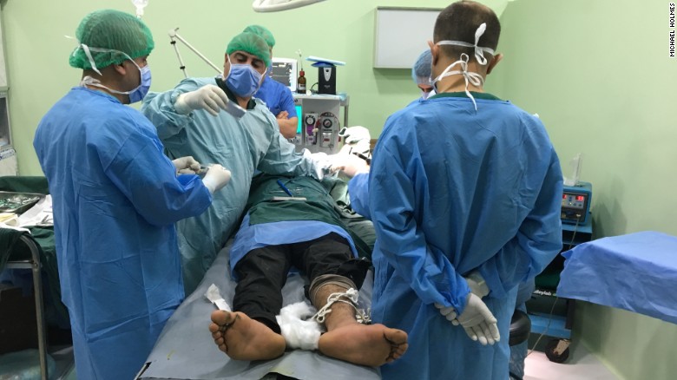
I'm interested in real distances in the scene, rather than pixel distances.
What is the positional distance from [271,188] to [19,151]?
324 centimetres

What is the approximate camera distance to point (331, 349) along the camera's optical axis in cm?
122

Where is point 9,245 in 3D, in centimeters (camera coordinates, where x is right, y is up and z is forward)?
(-123, -21, 186)

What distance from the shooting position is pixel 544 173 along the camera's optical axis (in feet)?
4.04

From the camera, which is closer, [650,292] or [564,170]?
[650,292]

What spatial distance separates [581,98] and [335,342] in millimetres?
2437

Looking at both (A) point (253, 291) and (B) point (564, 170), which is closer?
(A) point (253, 291)

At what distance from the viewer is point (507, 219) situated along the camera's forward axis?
4.01 ft

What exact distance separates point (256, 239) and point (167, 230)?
13.3 inches

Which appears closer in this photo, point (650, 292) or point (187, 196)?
point (187, 196)

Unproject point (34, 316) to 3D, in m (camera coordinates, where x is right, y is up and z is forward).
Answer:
(-1.42, -0.59, 2.32)

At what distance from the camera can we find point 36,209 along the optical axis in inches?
92.4

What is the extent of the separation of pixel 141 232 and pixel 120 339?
32 cm

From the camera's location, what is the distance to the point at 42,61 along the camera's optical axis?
13.7 ft

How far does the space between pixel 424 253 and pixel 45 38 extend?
4207 mm

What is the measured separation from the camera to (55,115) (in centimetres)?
137

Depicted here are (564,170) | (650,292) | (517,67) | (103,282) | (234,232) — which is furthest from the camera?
(517,67)

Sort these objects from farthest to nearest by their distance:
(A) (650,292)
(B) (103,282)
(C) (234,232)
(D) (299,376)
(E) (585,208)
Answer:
1. (E) (585,208)
2. (C) (234,232)
3. (A) (650,292)
4. (B) (103,282)
5. (D) (299,376)

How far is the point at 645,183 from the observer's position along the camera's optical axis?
7.85ft

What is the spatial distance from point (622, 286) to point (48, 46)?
4.46 metres

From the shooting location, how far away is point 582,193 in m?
2.62

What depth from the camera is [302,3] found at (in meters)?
1.60

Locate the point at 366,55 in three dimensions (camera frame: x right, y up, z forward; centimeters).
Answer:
(25, 118, 436)
